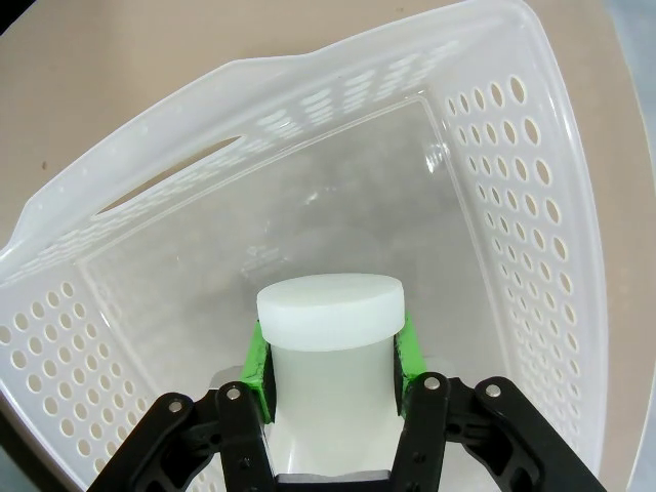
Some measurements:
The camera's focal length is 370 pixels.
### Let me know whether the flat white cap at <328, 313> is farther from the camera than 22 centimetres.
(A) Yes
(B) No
B

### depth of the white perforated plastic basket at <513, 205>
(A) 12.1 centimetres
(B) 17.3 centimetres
A

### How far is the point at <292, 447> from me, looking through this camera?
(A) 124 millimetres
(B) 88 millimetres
A

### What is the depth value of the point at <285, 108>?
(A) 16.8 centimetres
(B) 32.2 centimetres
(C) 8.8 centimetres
C

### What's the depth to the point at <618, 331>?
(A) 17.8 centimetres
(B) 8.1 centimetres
A

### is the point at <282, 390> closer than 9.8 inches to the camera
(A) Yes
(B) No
A

